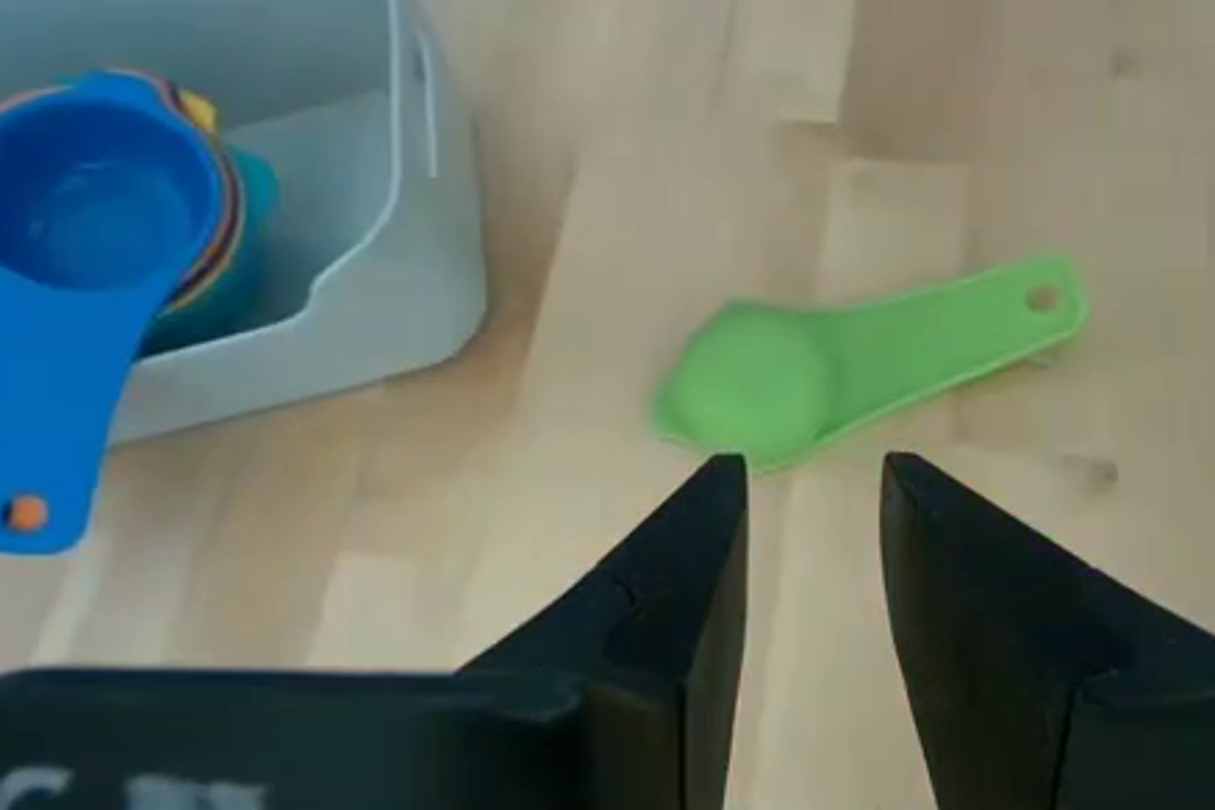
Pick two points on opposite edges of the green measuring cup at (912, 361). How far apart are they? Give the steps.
Physical span: about 13.0 cm
Edge pixels: (653, 400), (1072, 338)
Span in pixels = sqrt((1072 - 653)^2 + (400 - 338)^2) = 424 px
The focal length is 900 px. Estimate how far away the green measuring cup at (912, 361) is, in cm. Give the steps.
Distance from the camera = focal length * physical span / span in pixels = 900 * 13.0 / 424 = 27.6 cm
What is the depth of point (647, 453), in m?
0.285
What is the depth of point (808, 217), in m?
0.310
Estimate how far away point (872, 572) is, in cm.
26.1
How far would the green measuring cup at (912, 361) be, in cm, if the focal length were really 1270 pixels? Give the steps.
Distance from the camera = focal length * physical span / span in pixels = 1270 * 13.0 / 424 = 38.9 cm
